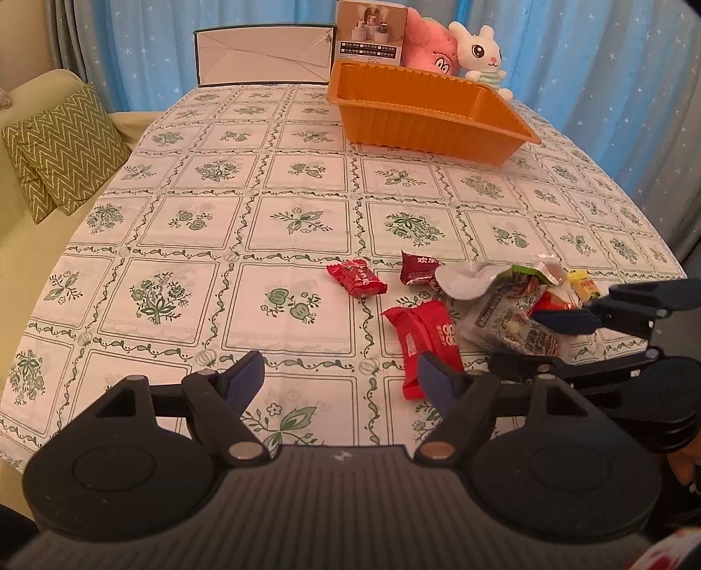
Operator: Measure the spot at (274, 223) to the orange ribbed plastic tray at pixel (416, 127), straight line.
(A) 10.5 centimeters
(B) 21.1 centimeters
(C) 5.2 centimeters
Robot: B
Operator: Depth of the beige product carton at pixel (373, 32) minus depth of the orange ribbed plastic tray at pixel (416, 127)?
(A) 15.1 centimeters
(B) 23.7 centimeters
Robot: A
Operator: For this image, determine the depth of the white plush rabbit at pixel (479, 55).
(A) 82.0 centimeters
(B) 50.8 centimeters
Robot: B
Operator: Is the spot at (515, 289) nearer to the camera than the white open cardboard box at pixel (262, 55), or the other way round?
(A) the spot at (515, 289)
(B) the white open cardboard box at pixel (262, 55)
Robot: A
